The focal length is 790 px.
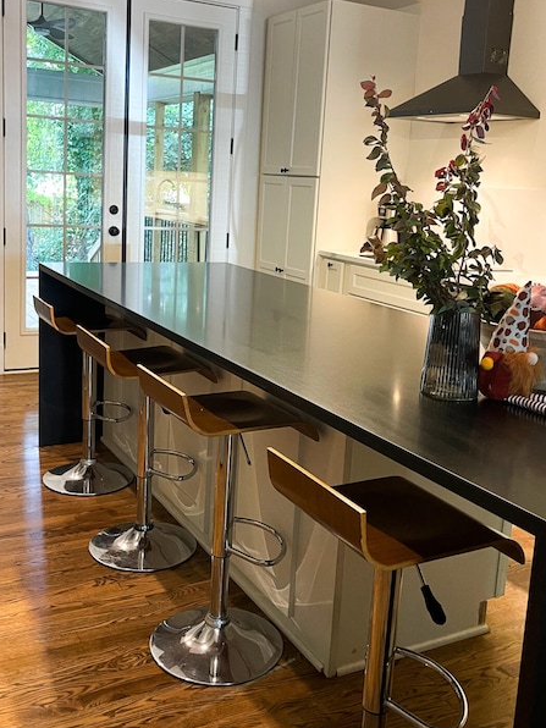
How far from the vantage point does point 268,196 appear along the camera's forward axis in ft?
18.3

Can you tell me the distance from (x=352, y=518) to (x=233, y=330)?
1023 mm

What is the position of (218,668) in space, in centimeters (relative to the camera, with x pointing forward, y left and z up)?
(220, 15, -83)

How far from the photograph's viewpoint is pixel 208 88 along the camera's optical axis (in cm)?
536

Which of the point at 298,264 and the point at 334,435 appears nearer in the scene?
the point at 334,435

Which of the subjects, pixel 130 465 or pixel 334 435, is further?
pixel 130 465

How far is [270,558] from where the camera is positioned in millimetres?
2460

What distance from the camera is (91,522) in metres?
3.08

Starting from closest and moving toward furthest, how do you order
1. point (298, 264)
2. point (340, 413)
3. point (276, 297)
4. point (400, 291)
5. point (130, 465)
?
point (340, 413)
point (276, 297)
point (130, 465)
point (400, 291)
point (298, 264)

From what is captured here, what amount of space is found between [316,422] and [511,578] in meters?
1.14

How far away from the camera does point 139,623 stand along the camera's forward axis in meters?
2.43

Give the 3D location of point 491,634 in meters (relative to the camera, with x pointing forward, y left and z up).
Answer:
(2.46, -0.67, -0.82)

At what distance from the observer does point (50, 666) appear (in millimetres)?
2207

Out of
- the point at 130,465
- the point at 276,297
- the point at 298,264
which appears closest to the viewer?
the point at 276,297

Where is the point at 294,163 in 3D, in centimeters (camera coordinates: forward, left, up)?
(525, -15, 135)

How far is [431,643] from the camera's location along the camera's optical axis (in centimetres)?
236

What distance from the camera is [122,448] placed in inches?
146

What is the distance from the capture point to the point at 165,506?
324 centimetres

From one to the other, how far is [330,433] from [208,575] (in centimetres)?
90

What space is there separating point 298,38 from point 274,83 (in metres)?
0.40

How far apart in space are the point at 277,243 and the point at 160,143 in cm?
105

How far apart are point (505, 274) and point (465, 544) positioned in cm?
320

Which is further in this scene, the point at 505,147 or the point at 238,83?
the point at 238,83
